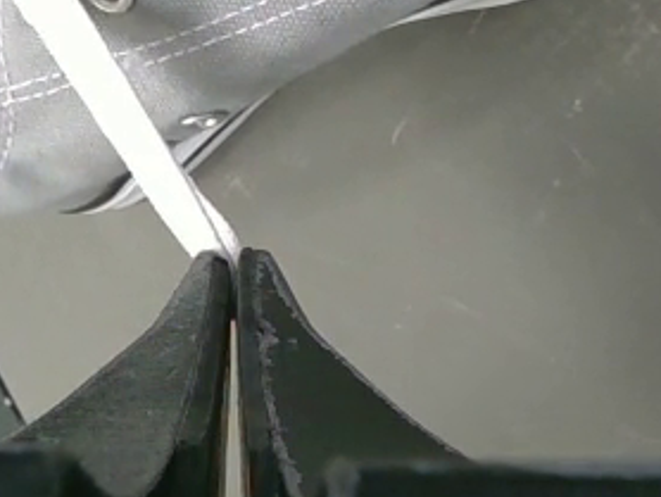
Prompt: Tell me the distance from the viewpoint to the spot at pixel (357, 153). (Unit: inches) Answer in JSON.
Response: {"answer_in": 8.3}

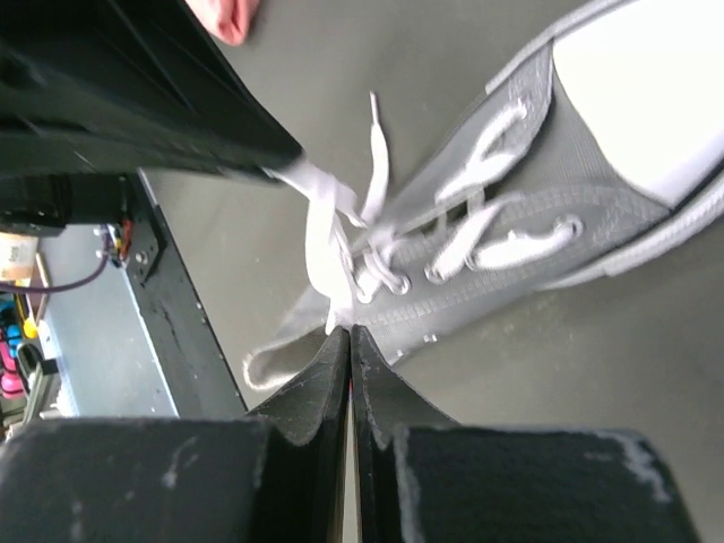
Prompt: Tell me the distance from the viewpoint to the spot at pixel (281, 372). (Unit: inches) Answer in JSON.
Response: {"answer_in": 9.2}

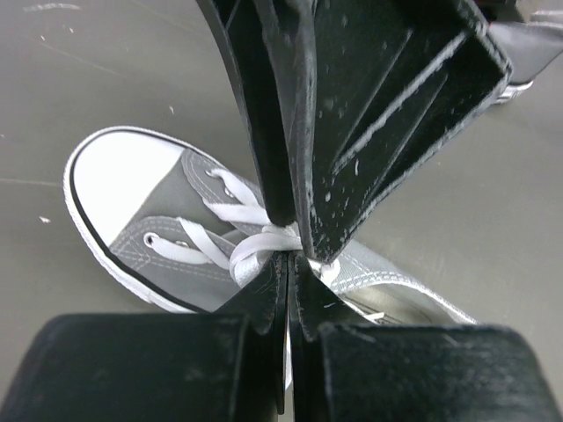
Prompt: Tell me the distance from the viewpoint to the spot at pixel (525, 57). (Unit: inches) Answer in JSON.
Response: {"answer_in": 10.2}

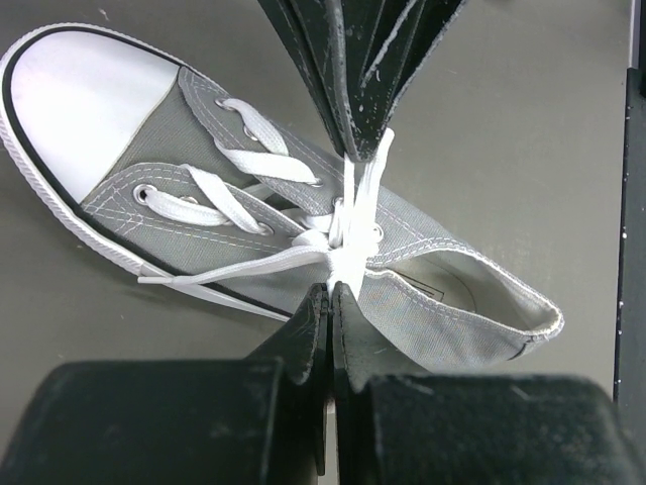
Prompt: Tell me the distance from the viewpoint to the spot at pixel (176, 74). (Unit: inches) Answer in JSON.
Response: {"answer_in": 6.3}

